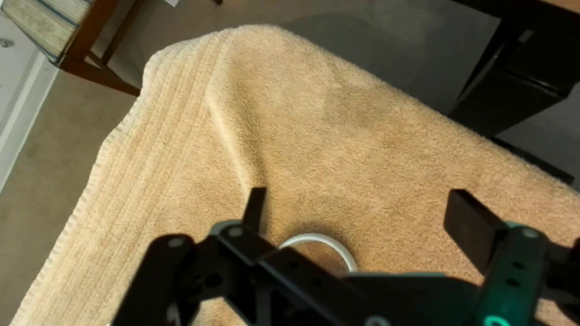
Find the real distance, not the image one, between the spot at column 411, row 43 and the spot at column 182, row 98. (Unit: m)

~0.905 m

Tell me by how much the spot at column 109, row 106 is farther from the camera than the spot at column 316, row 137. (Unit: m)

~1.009 m

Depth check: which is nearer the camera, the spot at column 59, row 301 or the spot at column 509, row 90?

the spot at column 59, row 301

